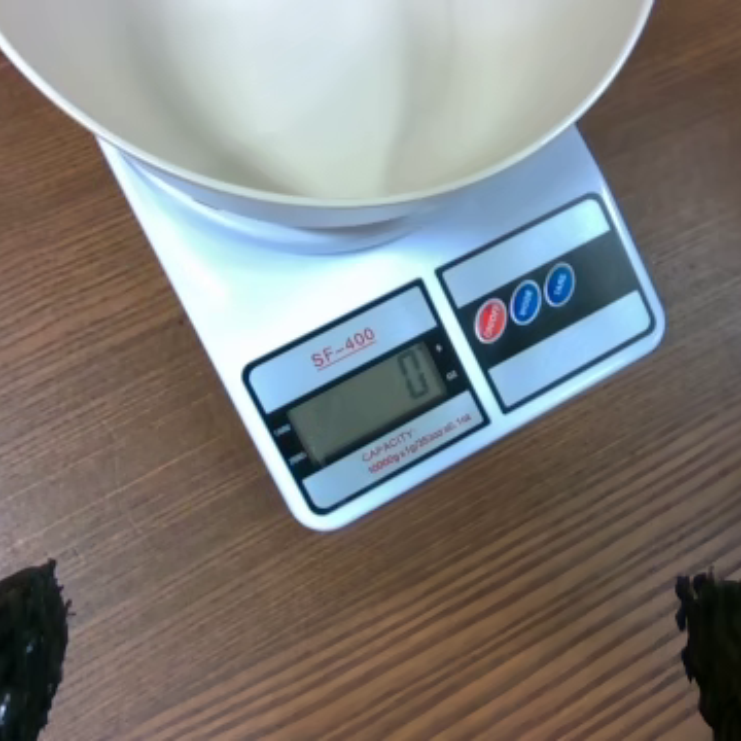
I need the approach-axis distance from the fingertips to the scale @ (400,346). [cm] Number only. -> 13.5
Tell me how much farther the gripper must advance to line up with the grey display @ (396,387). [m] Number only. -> 0.129
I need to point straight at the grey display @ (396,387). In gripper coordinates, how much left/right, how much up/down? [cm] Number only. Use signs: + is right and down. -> 0.2, 3.2
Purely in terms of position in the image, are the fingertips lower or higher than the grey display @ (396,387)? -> Lower
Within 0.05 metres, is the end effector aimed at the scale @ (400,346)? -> Yes
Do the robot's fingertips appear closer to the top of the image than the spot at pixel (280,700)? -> Yes
